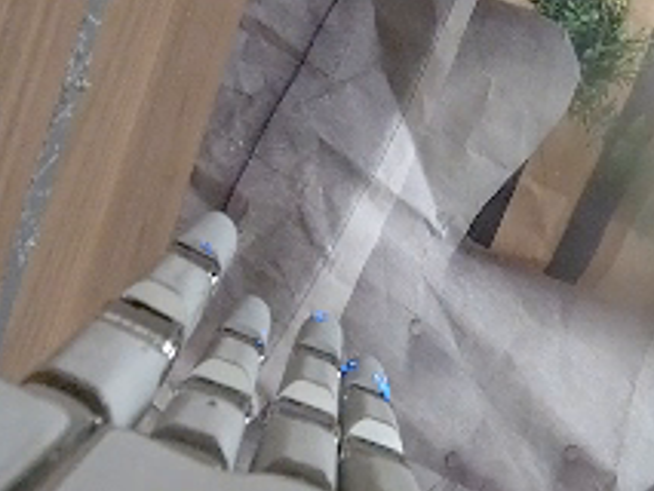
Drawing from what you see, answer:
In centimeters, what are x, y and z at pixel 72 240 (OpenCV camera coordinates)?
(-11.9, -0.1, 32.9)

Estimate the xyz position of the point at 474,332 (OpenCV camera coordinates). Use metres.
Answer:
(0.119, 0.066, 0.543)

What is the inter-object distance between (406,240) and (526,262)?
10.2 cm

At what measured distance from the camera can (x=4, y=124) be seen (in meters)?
0.238

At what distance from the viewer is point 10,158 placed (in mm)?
249

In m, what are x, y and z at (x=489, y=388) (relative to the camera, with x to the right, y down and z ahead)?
(0.131, 0.107, 0.537)

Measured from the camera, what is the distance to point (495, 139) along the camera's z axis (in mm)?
549

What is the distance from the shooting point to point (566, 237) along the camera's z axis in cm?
55.2

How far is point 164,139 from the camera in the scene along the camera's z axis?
43.0cm

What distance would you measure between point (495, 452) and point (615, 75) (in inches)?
11.22

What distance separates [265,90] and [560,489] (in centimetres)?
37.4

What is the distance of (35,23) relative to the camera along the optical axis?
239 mm

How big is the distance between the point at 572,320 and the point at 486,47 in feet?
0.703

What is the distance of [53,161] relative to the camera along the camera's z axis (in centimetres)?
28.3

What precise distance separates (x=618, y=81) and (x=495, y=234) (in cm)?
14.0

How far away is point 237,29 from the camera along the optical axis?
0.538m

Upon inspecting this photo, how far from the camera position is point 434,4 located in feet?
1.782

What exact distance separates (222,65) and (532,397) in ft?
1.110
